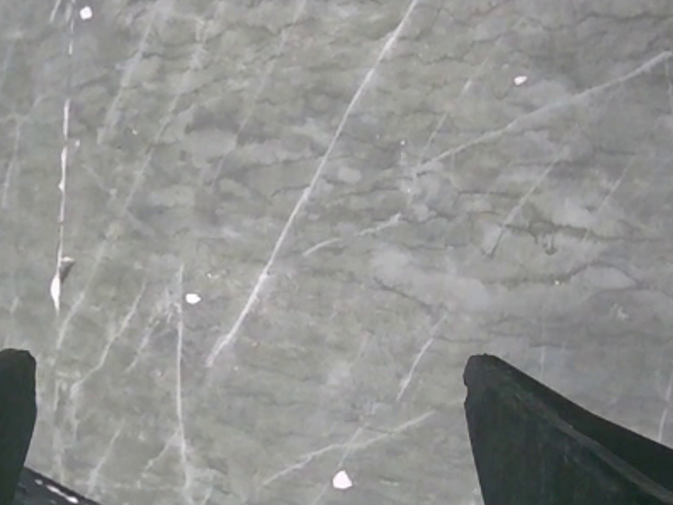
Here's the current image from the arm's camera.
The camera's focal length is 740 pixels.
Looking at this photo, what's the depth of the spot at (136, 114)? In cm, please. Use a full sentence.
The spot at (136, 114) sits 33.6 centimeters from the camera.
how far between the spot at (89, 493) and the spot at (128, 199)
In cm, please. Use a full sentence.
The 3D distance between the spot at (89, 493) and the spot at (128, 199) comes to 16.9 centimeters.
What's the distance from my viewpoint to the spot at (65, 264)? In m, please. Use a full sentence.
In camera coordinates, the spot at (65, 264) has a depth of 0.371 meters.
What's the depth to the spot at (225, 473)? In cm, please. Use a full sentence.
The range from the camera to the spot at (225, 473) is 35.0 centimeters.
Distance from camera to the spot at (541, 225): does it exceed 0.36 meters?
no
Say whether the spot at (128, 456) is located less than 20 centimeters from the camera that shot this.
no
